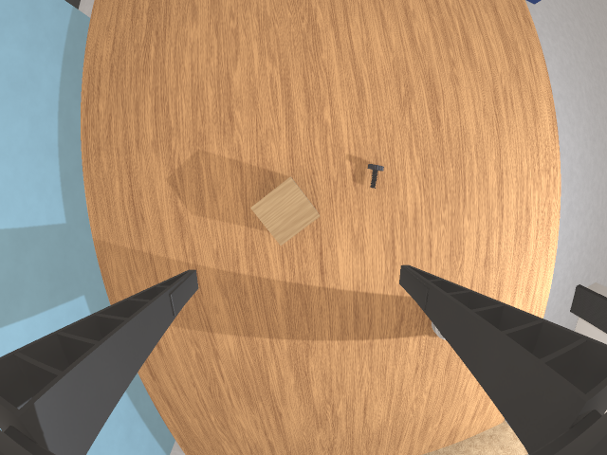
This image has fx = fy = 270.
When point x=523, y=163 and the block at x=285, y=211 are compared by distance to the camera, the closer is the block at x=285, y=211.
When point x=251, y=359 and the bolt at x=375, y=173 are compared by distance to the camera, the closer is the bolt at x=375, y=173.
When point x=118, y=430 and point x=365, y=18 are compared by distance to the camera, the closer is point x=365, y=18.
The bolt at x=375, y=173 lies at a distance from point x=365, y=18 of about 0.274 m.
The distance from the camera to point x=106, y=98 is 0.358 m.
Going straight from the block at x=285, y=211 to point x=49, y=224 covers 0.516 m.
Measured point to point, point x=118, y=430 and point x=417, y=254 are 0.827 m apart.
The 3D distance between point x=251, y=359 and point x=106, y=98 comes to 0.554 m.
